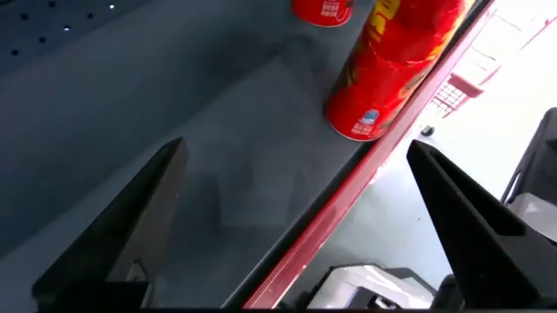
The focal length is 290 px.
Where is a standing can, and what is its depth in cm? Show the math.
Position in the image: (392, 70)
Opposite edges: (360, 37), (424, 77)
Size in pixels = sqrt((424 - 360)**2 + (77 - 37)**2) = 75 px
True size ~ 5.5 cm
Distance = focal length * true size / size in pixels = 290 * 5.5 / 75 = 21.3 cm
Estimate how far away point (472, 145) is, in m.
1.56
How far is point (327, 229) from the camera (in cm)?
23.5
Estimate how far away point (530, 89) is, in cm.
175.0
